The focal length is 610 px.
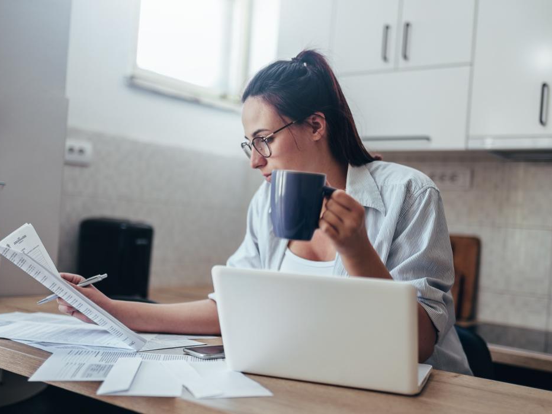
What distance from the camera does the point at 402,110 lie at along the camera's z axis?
2.26 meters

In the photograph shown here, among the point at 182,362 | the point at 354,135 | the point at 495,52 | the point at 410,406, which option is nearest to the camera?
the point at 410,406

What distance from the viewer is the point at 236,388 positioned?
814 millimetres

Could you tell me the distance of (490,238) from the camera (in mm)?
2408

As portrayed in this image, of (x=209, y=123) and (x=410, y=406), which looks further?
(x=209, y=123)

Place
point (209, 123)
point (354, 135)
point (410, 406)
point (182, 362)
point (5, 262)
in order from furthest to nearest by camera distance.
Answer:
point (209, 123)
point (5, 262)
point (354, 135)
point (182, 362)
point (410, 406)

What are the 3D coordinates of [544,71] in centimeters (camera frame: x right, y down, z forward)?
(88, -45, 201)

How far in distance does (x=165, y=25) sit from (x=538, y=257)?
1.77m

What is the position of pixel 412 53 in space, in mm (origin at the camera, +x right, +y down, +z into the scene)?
(501, -563, 2245)

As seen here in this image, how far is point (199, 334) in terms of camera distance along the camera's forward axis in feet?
4.12

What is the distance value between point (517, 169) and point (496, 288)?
469 mm

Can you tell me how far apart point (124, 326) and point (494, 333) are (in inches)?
60.9

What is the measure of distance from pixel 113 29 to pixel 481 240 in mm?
1641

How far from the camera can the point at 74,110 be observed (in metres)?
2.17

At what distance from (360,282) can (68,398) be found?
3.96ft

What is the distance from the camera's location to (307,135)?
4.51 ft

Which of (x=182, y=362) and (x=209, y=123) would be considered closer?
(x=182, y=362)

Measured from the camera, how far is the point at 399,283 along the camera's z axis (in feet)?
2.49

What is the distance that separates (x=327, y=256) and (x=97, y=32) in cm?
137

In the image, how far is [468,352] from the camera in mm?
1395

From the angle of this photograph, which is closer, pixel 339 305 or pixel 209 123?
pixel 339 305

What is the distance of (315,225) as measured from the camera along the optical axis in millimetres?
866

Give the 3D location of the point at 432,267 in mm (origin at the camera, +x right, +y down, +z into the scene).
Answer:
(295, 114, 1155)
